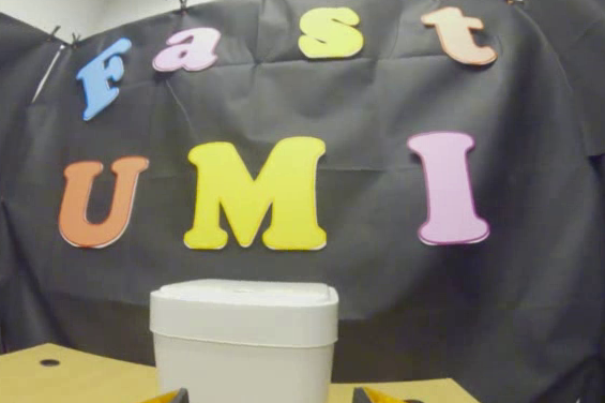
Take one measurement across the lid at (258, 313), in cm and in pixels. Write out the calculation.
Actual size ≈ 19.2 cm
Edge pixels: (149, 309), (338, 316)
Size in the image = √((338 - 149)² + (316 - 309)²) = 189 px
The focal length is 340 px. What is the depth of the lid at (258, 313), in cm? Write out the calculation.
Depth = focal length × actual size / size in the image = 340 × 19.2 / 189 = 34.5 cm
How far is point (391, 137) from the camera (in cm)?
75.6
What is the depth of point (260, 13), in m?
0.879
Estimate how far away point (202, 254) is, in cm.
82.0
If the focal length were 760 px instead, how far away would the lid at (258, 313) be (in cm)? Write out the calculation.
Depth = focal length × actual size / size in the image = 760 × 19.2 / 189 = 77.2 cm
